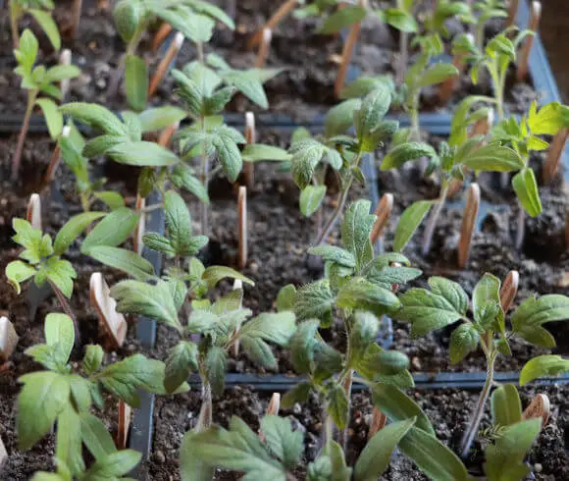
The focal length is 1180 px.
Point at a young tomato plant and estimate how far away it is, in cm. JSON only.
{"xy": [199, 314], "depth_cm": 43.8}
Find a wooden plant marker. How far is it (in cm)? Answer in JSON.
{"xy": [468, 224], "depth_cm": 56.9}
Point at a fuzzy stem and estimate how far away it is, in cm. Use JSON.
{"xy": [479, 405], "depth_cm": 48.9}
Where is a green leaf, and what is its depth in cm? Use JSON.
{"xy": [39, 404], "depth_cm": 42.0}
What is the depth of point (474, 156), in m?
0.515
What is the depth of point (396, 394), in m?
0.457
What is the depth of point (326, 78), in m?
0.693
